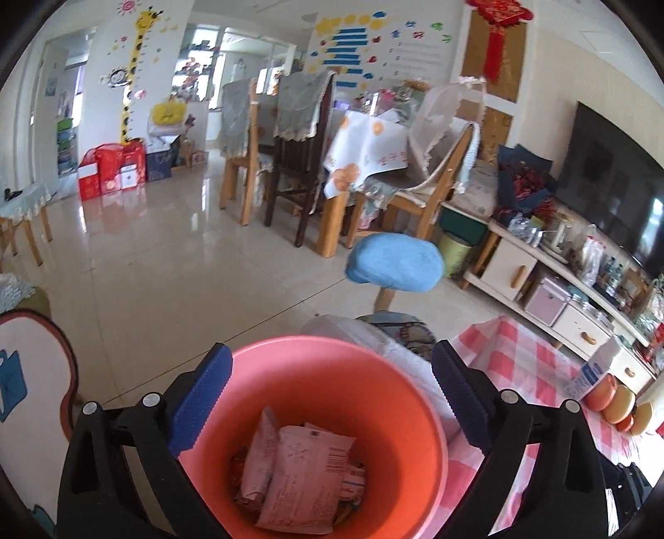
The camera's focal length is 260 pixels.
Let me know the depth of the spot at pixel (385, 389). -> ~22.2 centimetres.
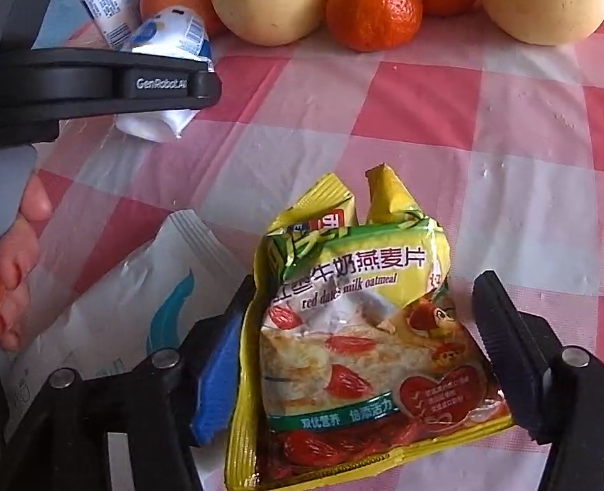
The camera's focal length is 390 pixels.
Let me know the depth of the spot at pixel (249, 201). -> ~16.8 centimetres.
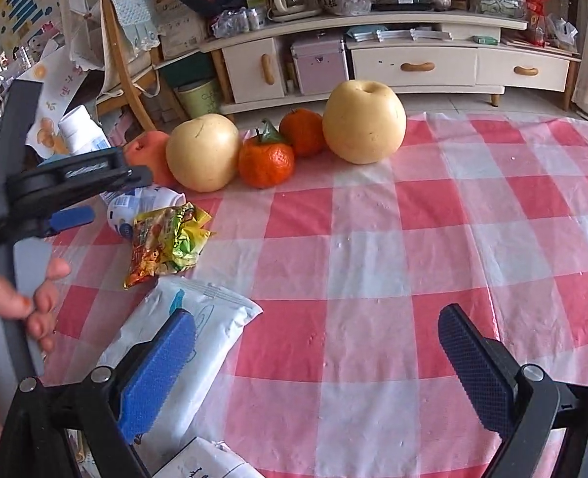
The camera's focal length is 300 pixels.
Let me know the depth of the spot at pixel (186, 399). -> ~14.9 centimetres.
